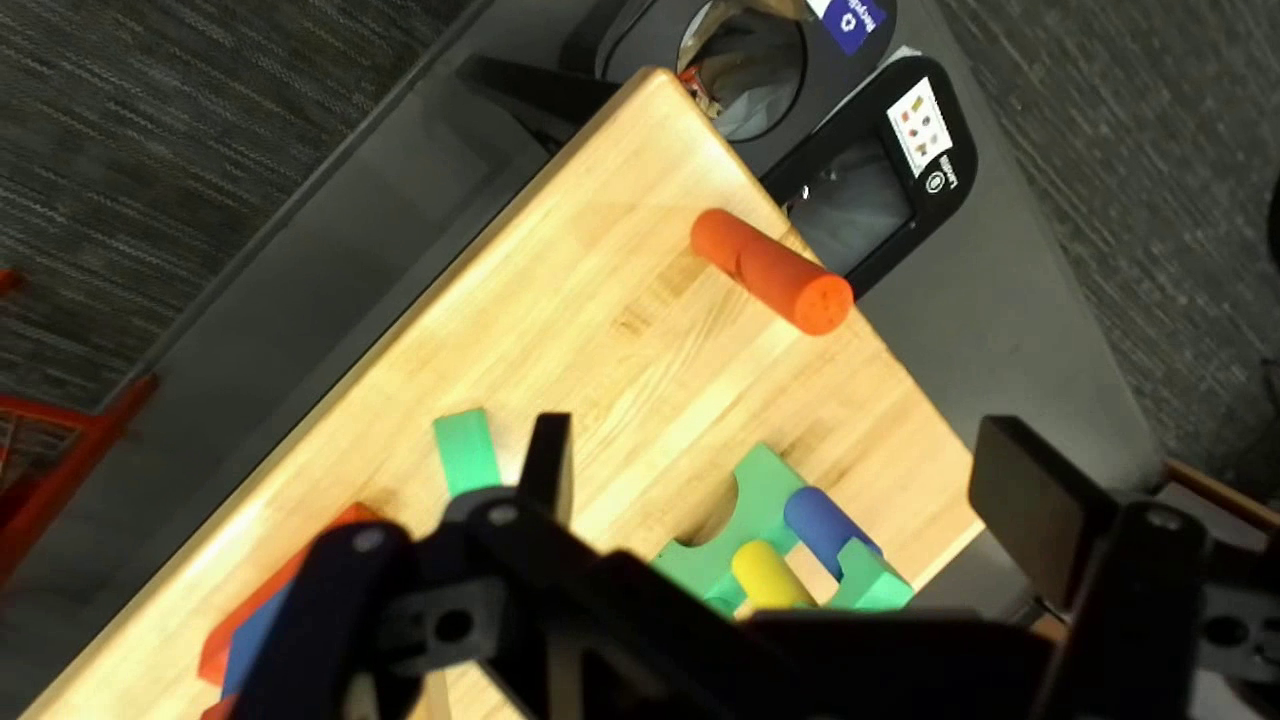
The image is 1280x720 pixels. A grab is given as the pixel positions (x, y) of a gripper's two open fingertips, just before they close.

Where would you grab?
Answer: [[770, 331], [822, 247]]

